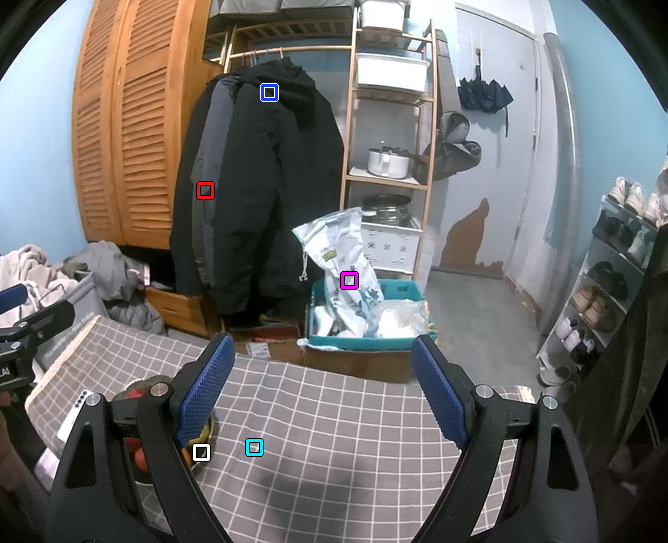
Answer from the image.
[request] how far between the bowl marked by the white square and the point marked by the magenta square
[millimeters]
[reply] 555 mm.
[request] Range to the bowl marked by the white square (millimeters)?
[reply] 316 mm.
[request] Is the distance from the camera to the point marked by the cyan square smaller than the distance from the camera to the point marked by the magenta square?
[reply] Yep.
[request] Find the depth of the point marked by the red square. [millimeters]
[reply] 630 mm.
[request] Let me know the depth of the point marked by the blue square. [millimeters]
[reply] 594 mm.
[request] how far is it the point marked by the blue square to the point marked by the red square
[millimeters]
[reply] 335 mm.
